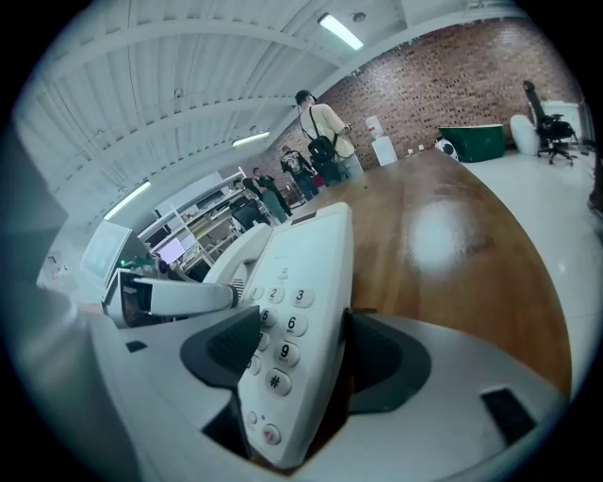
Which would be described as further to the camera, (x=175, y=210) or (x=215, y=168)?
(x=215, y=168)

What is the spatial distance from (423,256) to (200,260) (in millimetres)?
2816

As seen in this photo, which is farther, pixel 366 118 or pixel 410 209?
pixel 366 118

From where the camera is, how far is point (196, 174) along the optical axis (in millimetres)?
2884

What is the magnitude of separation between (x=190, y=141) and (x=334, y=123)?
2.819 meters

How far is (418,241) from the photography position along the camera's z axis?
14.3 cm

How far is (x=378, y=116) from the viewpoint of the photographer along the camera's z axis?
2.079 metres

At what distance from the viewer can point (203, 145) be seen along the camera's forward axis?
8.285ft

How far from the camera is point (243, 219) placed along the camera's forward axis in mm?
2438

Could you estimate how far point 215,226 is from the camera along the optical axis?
9.296ft

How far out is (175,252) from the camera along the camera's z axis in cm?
204.8

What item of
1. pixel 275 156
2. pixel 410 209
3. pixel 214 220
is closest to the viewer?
pixel 410 209

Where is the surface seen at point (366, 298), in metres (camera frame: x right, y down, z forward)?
(0.064, 0.061, 0.131)

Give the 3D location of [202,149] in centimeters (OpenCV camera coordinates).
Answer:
(-238.3, -212.4, 261.1)

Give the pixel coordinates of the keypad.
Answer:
[283, 325]

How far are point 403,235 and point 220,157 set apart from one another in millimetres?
4385

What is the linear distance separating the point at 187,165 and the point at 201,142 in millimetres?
628

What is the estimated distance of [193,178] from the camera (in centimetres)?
286.4
